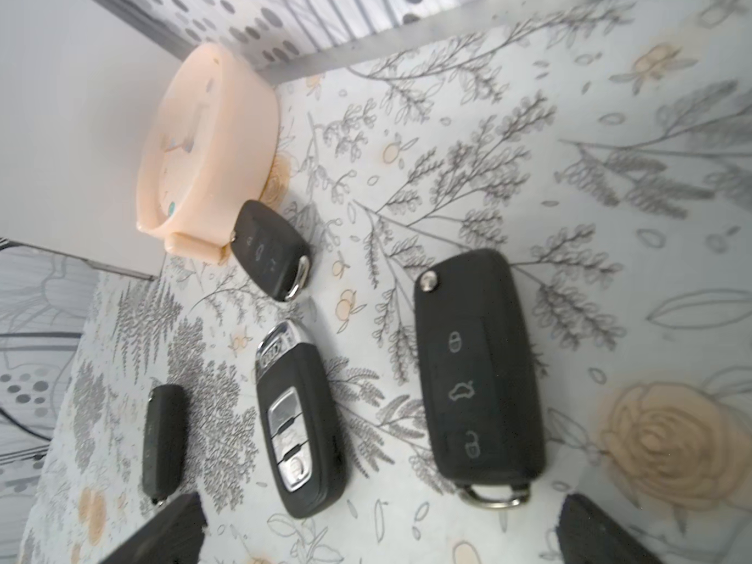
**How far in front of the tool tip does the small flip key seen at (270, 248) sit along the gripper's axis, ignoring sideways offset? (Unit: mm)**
115

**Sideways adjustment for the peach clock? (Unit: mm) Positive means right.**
-101

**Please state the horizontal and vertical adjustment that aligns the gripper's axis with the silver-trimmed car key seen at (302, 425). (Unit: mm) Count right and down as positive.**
[-33, 21]

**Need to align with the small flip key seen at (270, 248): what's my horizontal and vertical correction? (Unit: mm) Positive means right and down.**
[-56, -28]

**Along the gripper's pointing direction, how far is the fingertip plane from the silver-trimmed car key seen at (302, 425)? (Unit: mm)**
51

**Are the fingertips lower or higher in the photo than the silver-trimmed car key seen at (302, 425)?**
lower

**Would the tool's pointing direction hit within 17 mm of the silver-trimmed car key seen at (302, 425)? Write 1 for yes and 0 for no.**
0

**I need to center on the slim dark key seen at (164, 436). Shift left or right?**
left

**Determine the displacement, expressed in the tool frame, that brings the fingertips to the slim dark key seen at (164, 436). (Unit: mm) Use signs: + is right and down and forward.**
[-134, 81, 106]

